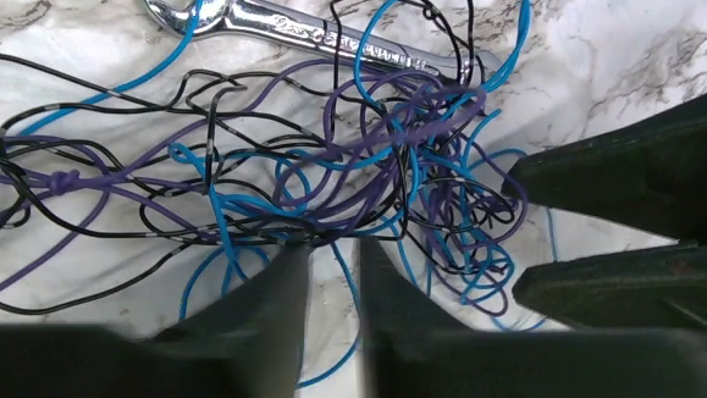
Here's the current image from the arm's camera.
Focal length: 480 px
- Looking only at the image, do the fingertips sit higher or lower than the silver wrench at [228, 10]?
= lower
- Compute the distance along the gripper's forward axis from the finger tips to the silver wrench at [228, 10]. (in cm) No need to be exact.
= 6
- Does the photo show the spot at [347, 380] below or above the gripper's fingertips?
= below
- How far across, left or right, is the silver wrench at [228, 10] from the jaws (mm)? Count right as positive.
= -34
